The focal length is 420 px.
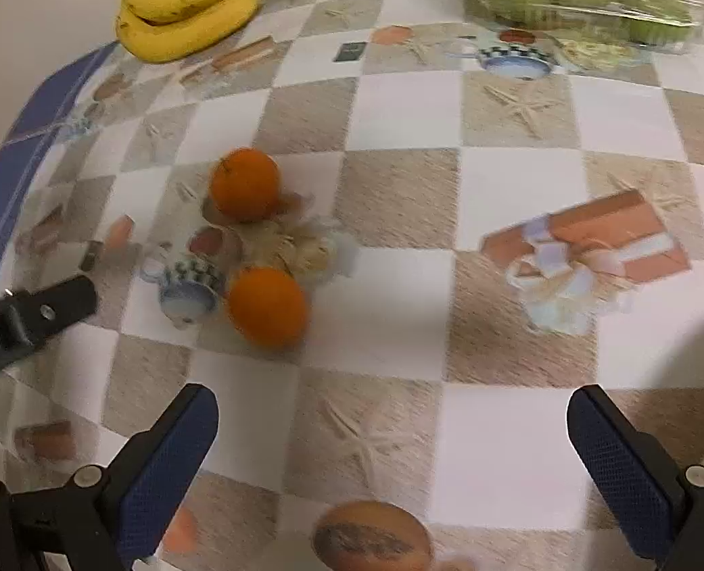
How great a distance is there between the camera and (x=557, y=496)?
139 mm

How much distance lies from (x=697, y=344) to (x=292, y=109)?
272 mm

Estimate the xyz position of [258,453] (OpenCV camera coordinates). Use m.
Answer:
(-0.046, 0.080, 0.184)

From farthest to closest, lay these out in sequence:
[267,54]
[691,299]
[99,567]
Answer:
1. [267,54]
2. [691,299]
3. [99,567]

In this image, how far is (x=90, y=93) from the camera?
391 mm

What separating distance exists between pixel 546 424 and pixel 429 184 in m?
0.130

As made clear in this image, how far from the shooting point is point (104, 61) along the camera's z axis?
0.423 meters

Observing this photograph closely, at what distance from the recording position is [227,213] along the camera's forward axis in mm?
220

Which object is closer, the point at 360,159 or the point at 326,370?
the point at 326,370

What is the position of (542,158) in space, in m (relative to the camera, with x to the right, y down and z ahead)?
(0.099, -0.066, 0.193)

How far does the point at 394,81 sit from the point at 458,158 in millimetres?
77

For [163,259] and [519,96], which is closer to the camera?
[519,96]

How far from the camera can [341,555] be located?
0.512ft

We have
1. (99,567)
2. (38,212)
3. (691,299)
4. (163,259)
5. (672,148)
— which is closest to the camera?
(99,567)

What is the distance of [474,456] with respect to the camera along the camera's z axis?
0.514 feet

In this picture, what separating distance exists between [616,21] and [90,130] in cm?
47.7

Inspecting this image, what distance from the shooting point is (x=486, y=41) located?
0.770 feet

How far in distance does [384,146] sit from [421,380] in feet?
0.428

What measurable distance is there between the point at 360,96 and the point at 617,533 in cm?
27.6

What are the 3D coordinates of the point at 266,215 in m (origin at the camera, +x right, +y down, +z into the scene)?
(-0.050, -0.039, 0.233)

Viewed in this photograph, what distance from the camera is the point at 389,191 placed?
213 millimetres

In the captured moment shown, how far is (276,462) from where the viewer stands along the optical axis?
0.592ft

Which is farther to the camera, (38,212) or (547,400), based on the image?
(38,212)
